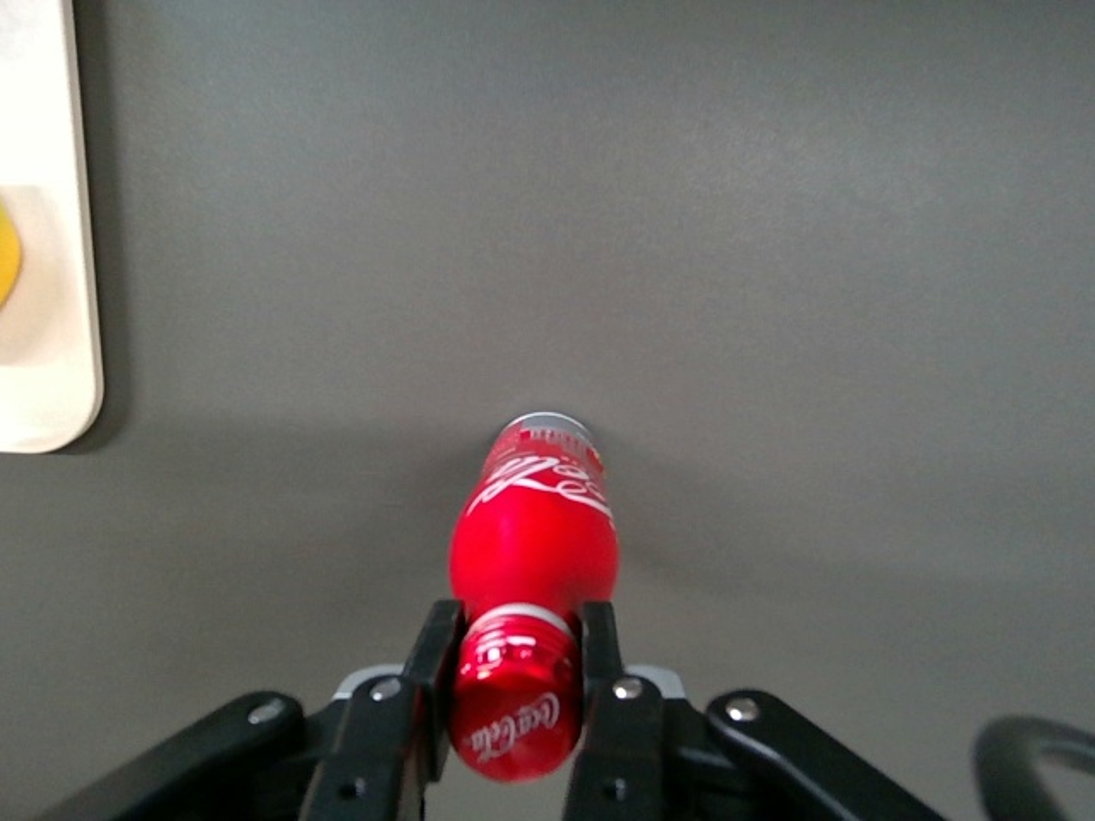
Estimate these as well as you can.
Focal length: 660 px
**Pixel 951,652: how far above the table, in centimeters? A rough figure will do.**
Around 0 centimeters.

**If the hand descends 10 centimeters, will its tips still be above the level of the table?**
Yes.

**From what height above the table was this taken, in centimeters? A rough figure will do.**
Around 30 centimeters.

